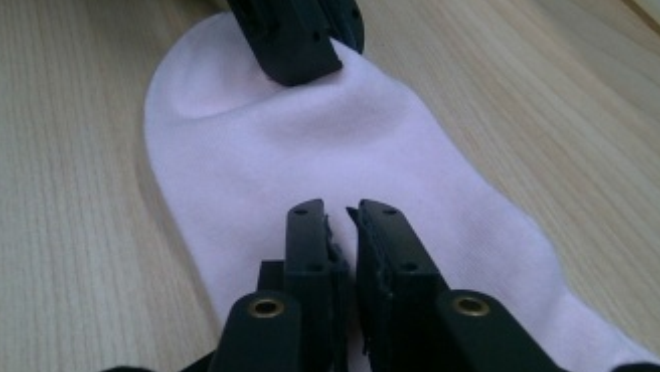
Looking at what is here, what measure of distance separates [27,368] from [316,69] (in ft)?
0.326

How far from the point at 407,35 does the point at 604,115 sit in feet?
0.243

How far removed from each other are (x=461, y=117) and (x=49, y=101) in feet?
0.435

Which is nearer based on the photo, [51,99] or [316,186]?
[316,186]

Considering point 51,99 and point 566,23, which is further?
point 566,23

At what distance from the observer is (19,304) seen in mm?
99

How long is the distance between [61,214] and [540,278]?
0.398 ft

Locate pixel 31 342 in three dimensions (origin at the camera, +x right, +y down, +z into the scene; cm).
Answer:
(-6.9, 3.6, 9.5)

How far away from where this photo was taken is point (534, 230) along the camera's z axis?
107 mm

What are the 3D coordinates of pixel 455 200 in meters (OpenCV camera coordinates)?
(0.032, 0.004, 0.113)

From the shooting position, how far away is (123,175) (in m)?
0.122

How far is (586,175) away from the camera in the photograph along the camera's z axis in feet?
0.465

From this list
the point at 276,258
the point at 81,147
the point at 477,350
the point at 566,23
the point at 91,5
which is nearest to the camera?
the point at 477,350

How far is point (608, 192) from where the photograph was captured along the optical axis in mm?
139

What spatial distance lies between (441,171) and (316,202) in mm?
43

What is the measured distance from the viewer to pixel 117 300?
0.337ft

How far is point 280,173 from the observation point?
0.358 feet

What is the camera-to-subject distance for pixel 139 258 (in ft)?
0.358

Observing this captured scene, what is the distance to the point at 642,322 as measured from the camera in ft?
0.384

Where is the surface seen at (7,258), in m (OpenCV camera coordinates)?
(-0.082, 0.018, 0.105)

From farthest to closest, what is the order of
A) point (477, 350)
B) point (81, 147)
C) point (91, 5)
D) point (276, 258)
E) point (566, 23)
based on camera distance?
1. point (566, 23)
2. point (91, 5)
3. point (81, 147)
4. point (276, 258)
5. point (477, 350)

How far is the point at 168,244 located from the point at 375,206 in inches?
2.19
